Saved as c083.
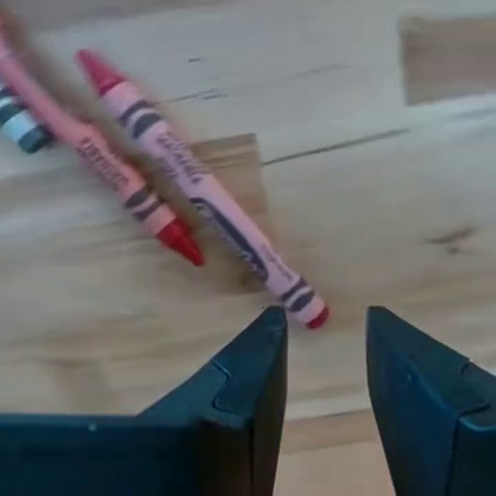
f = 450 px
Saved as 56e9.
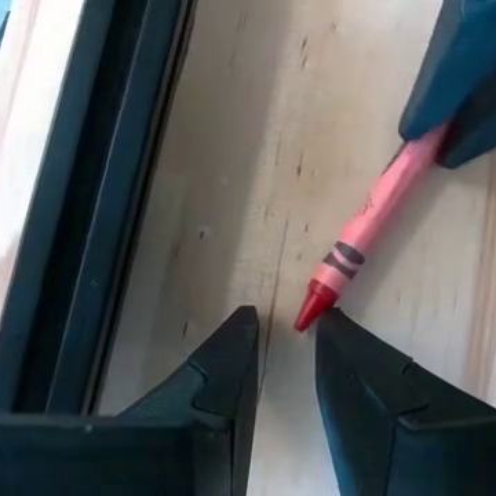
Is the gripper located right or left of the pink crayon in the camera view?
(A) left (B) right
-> A
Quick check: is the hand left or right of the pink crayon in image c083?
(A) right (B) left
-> A
